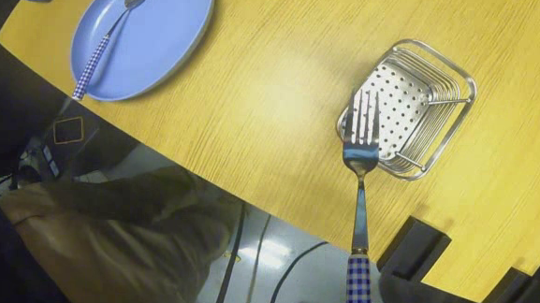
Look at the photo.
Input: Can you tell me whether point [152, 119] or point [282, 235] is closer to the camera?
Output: Point [152, 119]
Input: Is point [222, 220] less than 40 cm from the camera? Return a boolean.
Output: False
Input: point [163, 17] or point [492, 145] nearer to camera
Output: Point [492, 145]
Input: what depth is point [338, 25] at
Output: 29.7 cm
